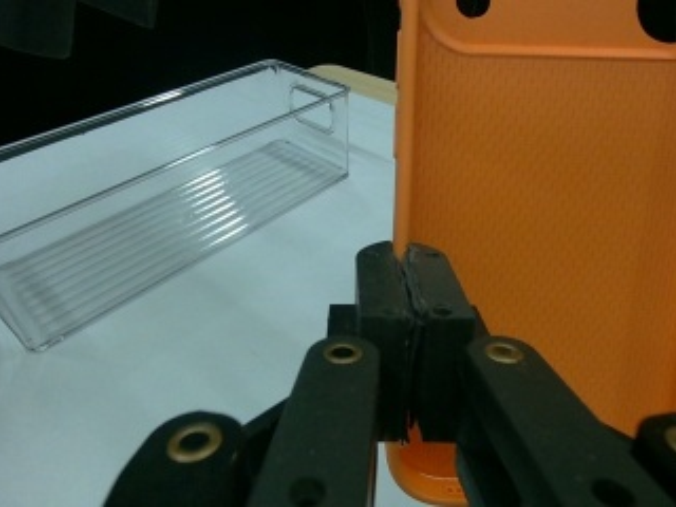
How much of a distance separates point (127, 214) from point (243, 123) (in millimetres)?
148

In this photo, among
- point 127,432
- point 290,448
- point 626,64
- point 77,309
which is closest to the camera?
point 290,448

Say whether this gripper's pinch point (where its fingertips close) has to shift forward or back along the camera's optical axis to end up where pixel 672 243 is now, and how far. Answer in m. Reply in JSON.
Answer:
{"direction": "back", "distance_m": 0.019}

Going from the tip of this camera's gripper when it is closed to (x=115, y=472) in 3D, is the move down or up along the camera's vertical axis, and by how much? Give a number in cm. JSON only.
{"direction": "down", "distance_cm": 8.9}

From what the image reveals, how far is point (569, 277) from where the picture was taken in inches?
3.81

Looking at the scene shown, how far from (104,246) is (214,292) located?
9.8 centimetres

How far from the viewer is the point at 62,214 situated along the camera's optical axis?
0.237m

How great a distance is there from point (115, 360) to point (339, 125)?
8.88 inches

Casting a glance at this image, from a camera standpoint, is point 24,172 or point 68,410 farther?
point 24,172

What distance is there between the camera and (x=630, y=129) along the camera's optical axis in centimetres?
8.8

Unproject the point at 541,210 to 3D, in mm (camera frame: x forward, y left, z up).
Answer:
(94, -43, 9)

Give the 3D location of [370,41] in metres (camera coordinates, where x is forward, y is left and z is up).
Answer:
(1.550, -0.113, 0.721)

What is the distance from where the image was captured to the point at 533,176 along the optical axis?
9.3 centimetres

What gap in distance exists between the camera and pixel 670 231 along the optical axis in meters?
0.092

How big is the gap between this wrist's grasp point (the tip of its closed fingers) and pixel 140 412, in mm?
172

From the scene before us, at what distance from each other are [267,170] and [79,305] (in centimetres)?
17.7

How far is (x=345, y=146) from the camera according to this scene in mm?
369

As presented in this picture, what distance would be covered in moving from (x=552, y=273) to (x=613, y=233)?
0.015 m

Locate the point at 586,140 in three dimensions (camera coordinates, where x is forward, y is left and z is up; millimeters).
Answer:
(89, -50, 23)

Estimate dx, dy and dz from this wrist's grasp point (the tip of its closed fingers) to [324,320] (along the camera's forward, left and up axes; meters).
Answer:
(0.150, 0.021, -0.032)

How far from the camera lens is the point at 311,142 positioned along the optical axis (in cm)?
39.2

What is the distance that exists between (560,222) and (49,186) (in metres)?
0.404

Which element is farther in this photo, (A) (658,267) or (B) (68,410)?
(B) (68,410)

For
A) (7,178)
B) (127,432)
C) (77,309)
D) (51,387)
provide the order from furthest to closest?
(7,178), (77,309), (51,387), (127,432)

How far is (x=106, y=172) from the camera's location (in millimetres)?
400

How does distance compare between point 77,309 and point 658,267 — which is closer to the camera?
point 658,267

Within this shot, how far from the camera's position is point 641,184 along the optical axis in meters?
0.091
